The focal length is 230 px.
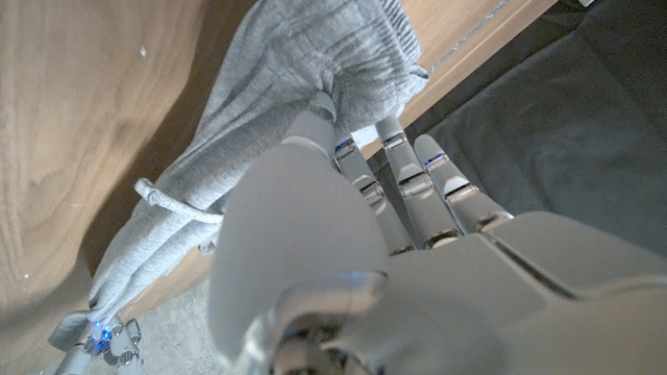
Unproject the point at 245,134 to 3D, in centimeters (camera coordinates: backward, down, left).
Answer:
(-14.3, -3.6, 5.5)

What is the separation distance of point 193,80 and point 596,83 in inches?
29.49

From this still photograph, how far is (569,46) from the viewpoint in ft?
1.655

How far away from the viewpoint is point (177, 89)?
15.4 centimetres

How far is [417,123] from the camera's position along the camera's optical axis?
0.668m

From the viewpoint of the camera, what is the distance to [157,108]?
0.159 m

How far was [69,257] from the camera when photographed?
0.807 feet

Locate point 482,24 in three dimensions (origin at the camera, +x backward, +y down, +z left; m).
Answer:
(-0.371, -0.257, -0.237)

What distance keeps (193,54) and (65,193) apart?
14.2 cm

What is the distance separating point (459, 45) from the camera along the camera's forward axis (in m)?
0.385

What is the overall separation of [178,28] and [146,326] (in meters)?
0.912

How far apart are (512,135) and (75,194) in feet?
2.499

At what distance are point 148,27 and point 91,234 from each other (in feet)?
0.726

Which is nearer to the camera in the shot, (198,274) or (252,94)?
(252,94)

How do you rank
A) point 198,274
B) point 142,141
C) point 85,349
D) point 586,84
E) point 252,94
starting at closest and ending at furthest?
point 252,94, point 142,141, point 85,349, point 586,84, point 198,274

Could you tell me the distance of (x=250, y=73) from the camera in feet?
0.435

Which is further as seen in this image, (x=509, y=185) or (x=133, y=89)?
(x=509, y=185)

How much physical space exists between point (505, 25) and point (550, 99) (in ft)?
0.691

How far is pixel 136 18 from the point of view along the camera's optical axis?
0.365ft

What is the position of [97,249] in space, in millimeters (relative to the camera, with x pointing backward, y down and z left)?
(-263, 53, 269)

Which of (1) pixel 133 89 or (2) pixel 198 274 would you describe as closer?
(1) pixel 133 89

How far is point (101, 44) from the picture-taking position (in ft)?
0.366

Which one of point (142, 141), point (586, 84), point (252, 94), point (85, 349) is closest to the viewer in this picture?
point (252, 94)
